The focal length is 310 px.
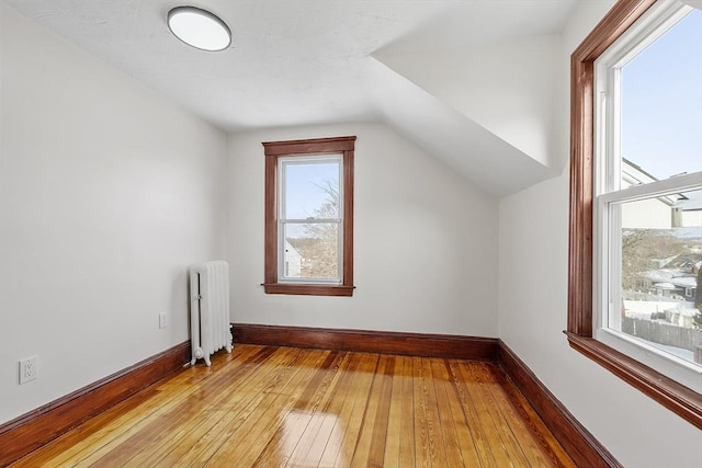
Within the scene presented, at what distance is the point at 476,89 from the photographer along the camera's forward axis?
1.90 metres

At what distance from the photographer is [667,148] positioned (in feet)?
3.66

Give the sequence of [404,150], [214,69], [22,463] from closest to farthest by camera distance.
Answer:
[22,463] → [214,69] → [404,150]

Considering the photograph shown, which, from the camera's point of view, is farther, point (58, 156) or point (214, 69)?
point (214, 69)

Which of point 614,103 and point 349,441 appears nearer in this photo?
point 614,103

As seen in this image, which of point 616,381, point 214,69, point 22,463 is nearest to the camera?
point 616,381

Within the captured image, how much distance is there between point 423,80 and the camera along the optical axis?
6.44 feet

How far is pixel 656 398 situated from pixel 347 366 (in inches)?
82.4

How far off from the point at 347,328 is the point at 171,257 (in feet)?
5.70

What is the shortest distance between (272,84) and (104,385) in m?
2.36

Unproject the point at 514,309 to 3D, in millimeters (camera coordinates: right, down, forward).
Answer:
(1303, 602, 2498)

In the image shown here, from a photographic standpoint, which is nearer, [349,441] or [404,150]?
[349,441]

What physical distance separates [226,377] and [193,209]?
4.95 feet

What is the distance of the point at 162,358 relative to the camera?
2.53m

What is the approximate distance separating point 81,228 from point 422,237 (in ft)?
8.51

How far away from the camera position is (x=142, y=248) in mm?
2369

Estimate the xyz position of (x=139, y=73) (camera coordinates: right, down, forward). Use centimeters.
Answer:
(-149, -113, 222)

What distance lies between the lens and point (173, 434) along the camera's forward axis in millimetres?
1789

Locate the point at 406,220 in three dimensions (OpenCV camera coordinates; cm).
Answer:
(54, -13, 306)

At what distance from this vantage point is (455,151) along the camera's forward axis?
249cm

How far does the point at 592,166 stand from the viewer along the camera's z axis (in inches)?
59.1

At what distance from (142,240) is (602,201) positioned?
289cm

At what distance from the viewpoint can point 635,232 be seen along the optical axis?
1304 mm
